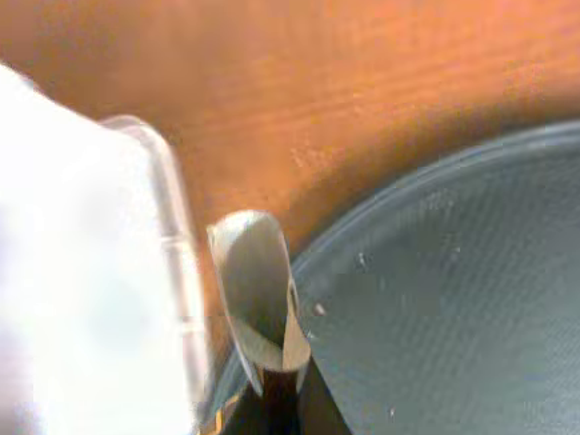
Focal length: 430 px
- Need the farther of point (496, 378) and point (383, 94) from the camera.
- That would be point (383, 94).
- Need the farther of point (36, 183) and point (440, 74) from the camera.
- That would be point (36, 183).
- Need the farther of point (307, 78) and point (556, 63) from the camera.
- That would be point (307, 78).
- Compute the depth of point (427, 151) in camera coordinates.
- Depth: 22.3 cm.
